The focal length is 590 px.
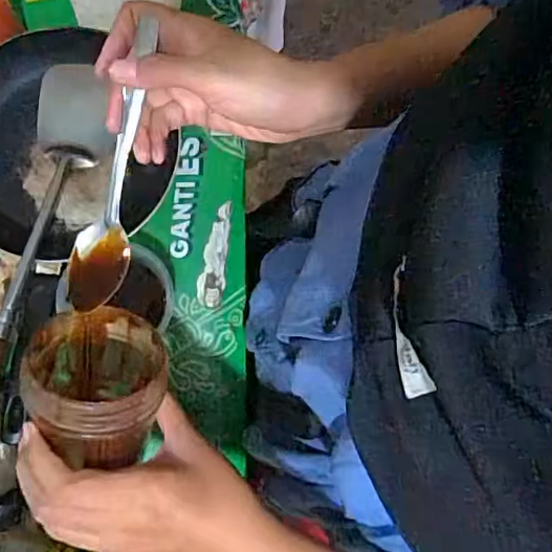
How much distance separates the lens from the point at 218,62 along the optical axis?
1.061 ft

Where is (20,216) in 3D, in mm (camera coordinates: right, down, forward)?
(-259, -62, 564)

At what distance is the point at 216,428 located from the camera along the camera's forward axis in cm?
56.6

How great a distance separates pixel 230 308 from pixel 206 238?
74 mm

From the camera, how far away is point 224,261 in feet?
1.95

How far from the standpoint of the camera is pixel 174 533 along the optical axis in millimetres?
361

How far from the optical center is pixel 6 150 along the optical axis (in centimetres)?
57.1

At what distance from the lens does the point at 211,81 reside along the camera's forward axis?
0.32 metres

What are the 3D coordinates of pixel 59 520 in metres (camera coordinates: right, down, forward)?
(-0.125, 0.135, 0.340)

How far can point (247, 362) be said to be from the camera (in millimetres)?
564

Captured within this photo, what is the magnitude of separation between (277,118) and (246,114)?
21 millimetres

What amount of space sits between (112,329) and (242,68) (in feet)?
0.64

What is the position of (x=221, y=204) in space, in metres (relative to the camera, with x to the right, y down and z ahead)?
(-0.060, -0.077, 0.601)

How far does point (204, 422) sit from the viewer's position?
0.56m

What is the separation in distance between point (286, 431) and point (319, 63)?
274mm

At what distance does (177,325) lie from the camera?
57.7 centimetres
